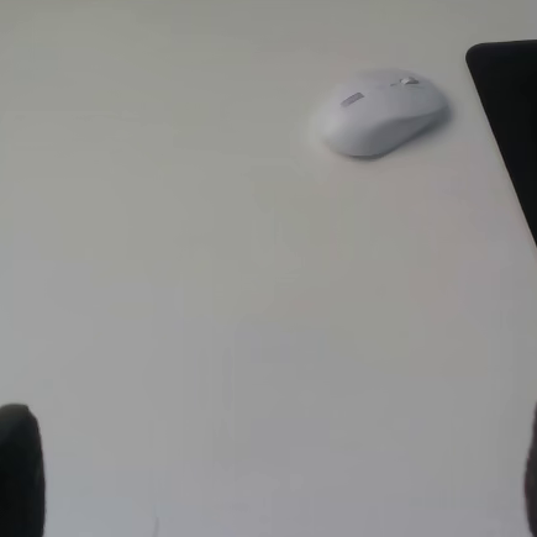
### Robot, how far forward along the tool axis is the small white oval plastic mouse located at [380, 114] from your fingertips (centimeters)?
approximately 41.9 cm

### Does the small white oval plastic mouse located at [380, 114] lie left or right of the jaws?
right

